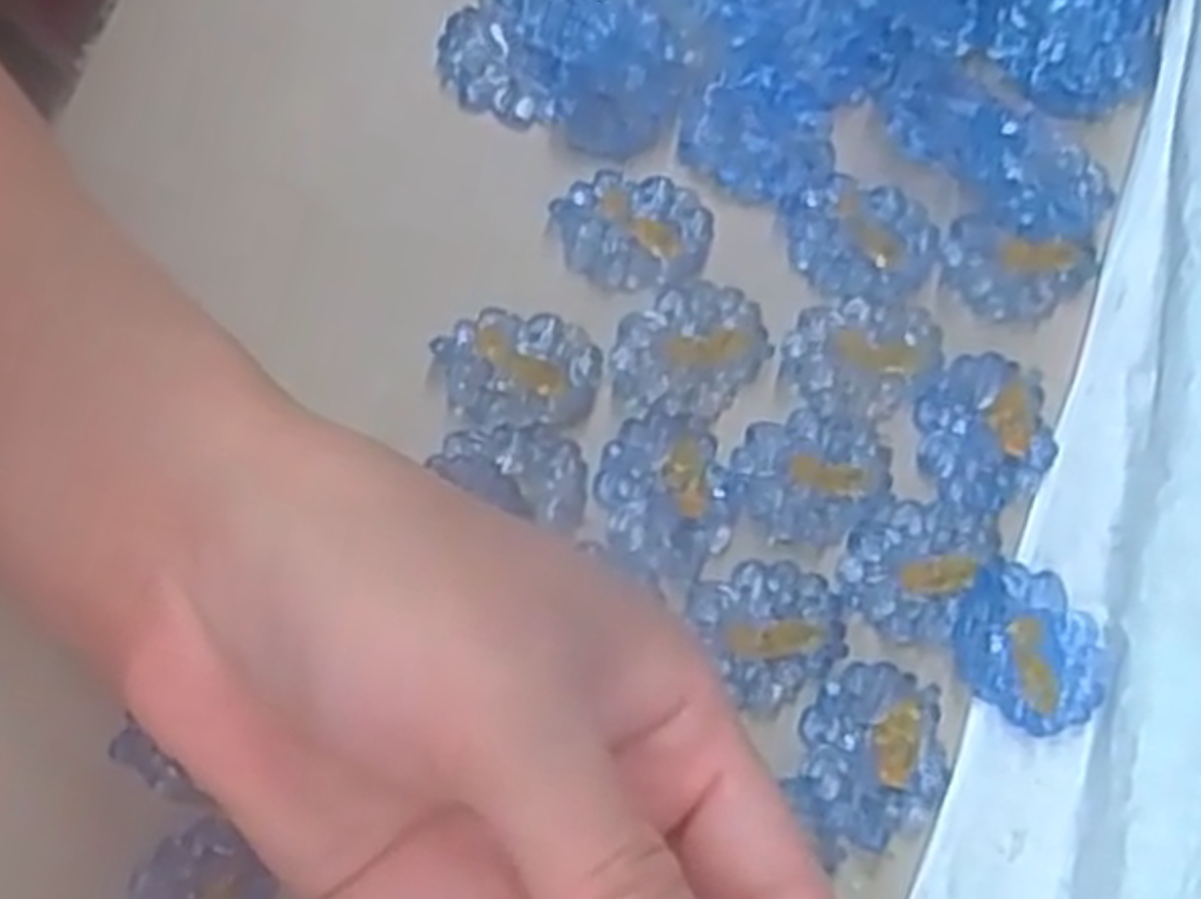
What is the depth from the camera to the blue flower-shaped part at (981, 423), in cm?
32.6
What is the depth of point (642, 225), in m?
0.338
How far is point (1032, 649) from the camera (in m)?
0.301
